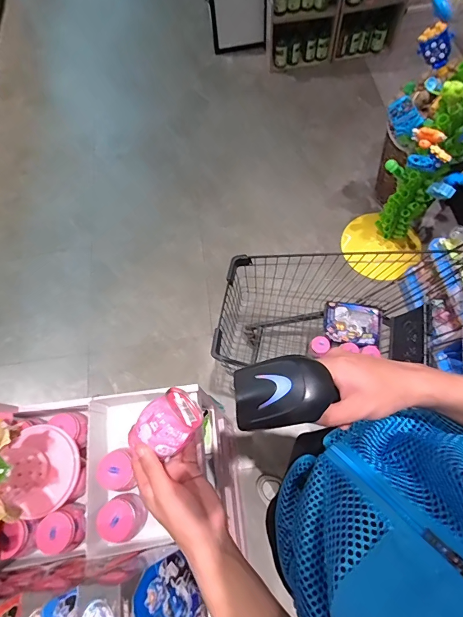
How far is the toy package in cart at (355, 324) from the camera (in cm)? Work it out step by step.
Opposite edges: (323, 324), (381, 324)
True size ≈ 19.6 cm
Size in the image = 381 - 323 = 58 px
Focal length ≈ 350 px
Depth = focal length · true size / size in the image = 350 · 19.6 / 58 = 118.3 cm
